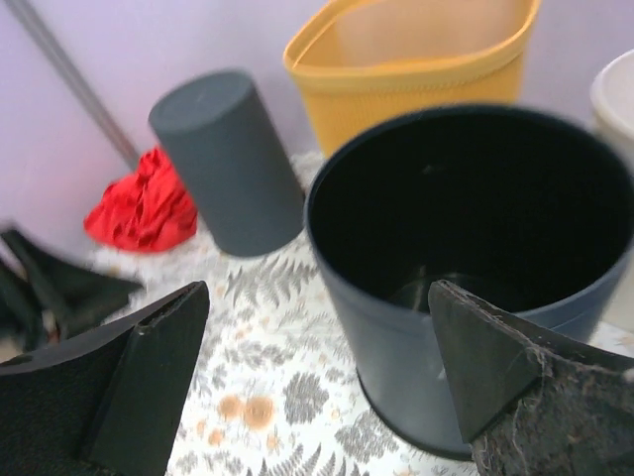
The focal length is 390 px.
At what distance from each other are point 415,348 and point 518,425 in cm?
16.4

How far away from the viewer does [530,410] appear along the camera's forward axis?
3.09 inches

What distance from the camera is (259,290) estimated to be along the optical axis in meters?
0.601

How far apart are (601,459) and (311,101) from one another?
401 mm

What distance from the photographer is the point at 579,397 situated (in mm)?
63

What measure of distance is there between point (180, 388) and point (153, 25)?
753 mm

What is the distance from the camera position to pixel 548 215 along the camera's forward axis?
1.121ft

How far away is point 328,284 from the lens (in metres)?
0.266

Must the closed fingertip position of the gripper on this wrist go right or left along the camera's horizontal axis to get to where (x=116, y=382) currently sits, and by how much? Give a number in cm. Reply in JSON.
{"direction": "left", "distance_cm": 4.4}

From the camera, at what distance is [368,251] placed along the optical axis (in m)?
0.426

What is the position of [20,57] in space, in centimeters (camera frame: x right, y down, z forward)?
(-56.2, -34.7, 71.9)

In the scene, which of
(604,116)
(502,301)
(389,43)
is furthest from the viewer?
(389,43)

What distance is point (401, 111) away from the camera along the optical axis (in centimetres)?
37.0

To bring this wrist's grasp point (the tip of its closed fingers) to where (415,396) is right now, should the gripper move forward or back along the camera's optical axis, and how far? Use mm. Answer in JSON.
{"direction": "forward", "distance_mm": 155}

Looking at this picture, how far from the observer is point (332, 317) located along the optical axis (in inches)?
21.05

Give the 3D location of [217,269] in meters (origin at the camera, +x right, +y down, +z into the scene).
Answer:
(-0.174, 0.045, 0.654)

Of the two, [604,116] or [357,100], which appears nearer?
[604,116]

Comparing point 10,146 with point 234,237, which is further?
point 10,146

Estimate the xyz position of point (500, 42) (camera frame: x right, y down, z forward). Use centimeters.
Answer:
(22.8, -25.4, 48.7)

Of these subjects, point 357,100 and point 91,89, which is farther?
point 91,89

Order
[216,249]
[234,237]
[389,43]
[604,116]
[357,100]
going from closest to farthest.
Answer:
[604,116] → [357,100] → [389,43] → [234,237] → [216,249]

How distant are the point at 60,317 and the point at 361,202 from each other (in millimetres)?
276

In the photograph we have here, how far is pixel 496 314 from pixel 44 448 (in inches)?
4.12

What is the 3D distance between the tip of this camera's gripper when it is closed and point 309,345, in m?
0.385

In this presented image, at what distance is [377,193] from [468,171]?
9.0cm

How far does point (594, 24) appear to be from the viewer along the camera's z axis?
0.515 m

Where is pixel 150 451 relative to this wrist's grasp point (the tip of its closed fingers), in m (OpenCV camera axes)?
(-0.044, 0.036, -0.050)
